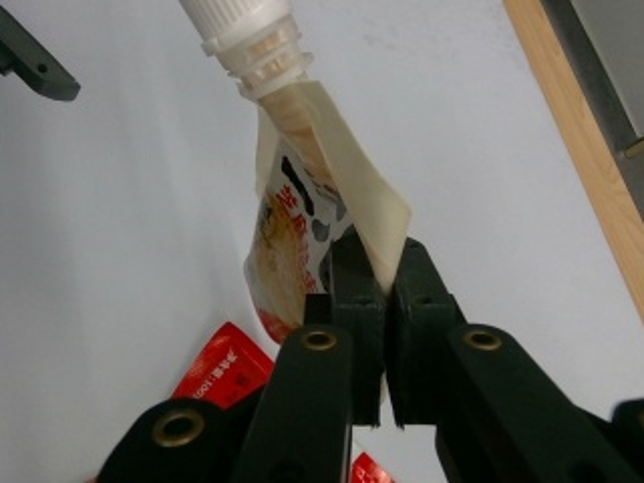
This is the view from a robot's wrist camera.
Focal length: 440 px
distance camera point (236, 337)
A. 19.4 cm B. 27.2 cm
Answer:
B
Tell me the distance from the viewpoint to point (431, 242).
A. 35.4 cm B. 76.9 cm C. 16.3 cm D. 7.5 cm
Answer:
A
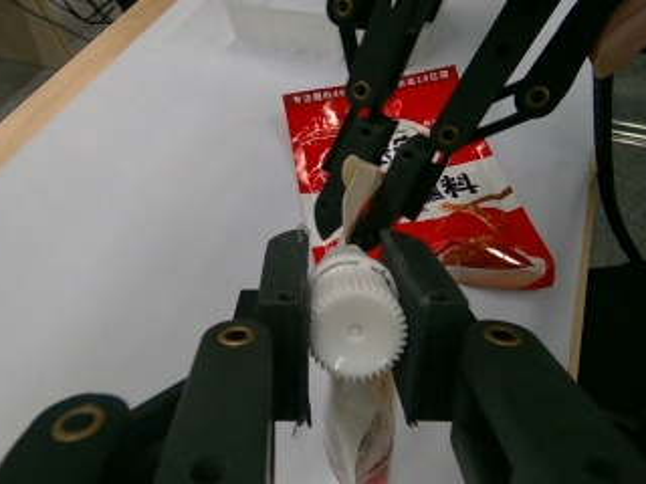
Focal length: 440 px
distance camera point (570, 319)
A. 118.1 cm B. 57.9 cm C. 13.9 cm D. 28.3 cm
Answer:
D
Tell me the distance from the viewpoint to point (356, 267).
A. 4.0 cm B. 9.1 cm C. 6.0 cm
Answer:
B
